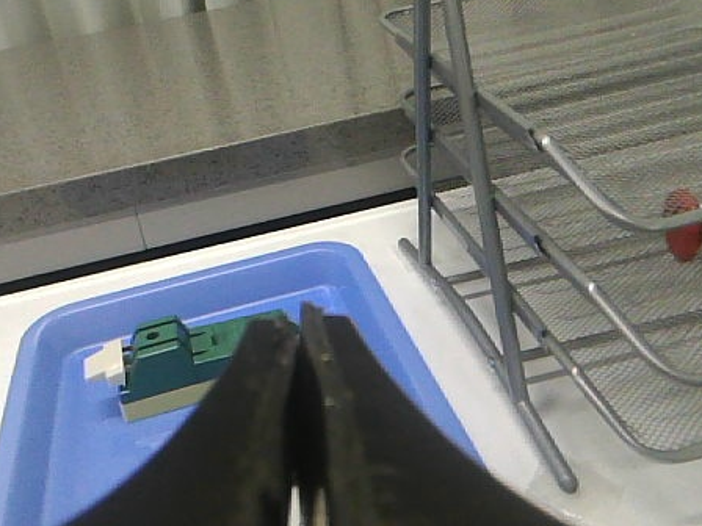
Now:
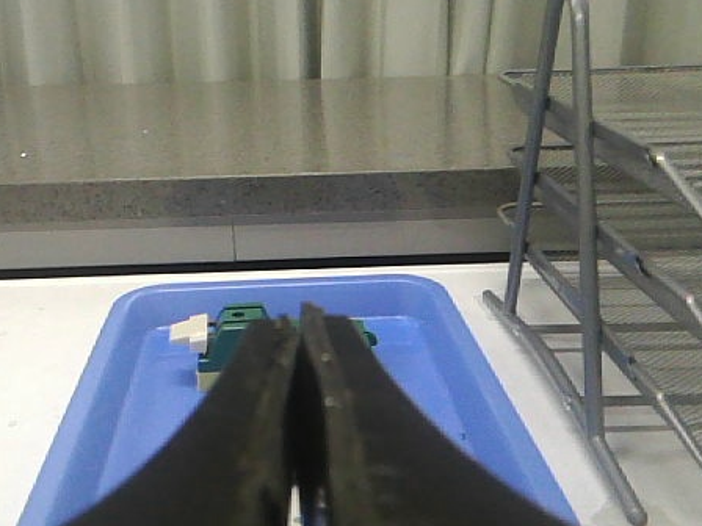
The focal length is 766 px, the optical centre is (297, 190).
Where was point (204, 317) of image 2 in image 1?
[118, 343]
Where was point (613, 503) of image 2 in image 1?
[544, 469]
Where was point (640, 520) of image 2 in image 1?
[571, 486]
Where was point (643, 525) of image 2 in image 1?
[575, 490]
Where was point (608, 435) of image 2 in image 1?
[532, 391]
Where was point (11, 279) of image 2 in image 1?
out of view
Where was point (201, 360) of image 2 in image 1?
[122, 392]
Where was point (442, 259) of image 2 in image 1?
[353, 206]
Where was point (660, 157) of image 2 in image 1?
[545, 140]
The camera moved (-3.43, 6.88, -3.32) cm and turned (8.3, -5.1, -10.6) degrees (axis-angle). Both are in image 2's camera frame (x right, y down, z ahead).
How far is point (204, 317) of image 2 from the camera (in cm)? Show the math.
Same point in image 1: (118, 343)
Lens distortion: small
Without the rotation = (118, 343) rotated by (-8.3, 5.1, 10.6) degrees = (147, 427)
Parallax in y = 427 - 317 = 110 px
Pixels from centre = 427 - 190 = 237 px
Depth = (focal length · move down - pixels from centre · move ahead) / parallax = (766 · 6.88 - 237 · (-3.32)) / 110 = (5270.08 - (-786.84)) / 110 = 6056.92 / 110 = 55.1 cm
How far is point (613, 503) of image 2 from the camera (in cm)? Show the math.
Same point in image 1: (544, 469)
Lens distortion: small
Without the rotation = (544, 469) rotated by (-8.3, 5.1, 10.6) degrees = (569, 667)
Parallax in y = 667 - 503 = 164 px
Pixels from centre = 667 - 190 = 477 px
Depth = (focal length · move down - pixels from centre · move ahead) / parallax = (766 · 6.88 - 477 · (-3.32)) / 164 = (5270.08 - (-1583.64)) / 164 = 6853.72 / 164 = 41.8 cm
